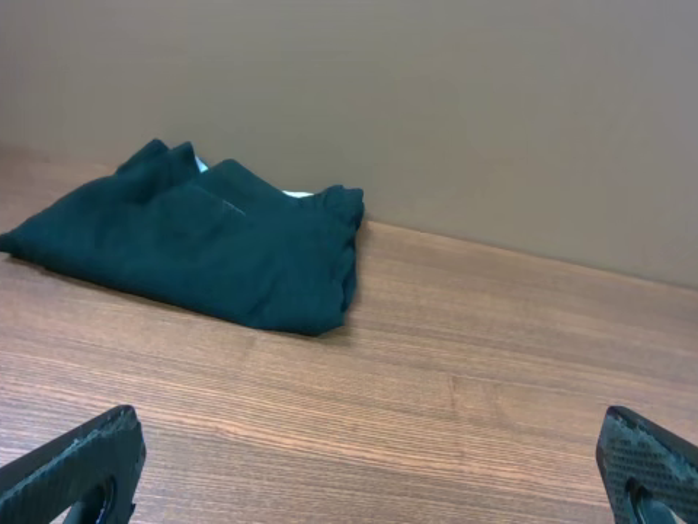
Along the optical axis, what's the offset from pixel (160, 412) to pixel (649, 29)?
17.5cm
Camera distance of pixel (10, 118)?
59.6cm
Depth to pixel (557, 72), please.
51.1cm
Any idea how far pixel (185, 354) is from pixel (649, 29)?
55.4cm
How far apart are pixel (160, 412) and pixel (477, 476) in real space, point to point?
20.9cm
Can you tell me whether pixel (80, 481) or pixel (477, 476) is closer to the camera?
pixel (80, 481)
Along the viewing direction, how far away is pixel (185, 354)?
35.4cm
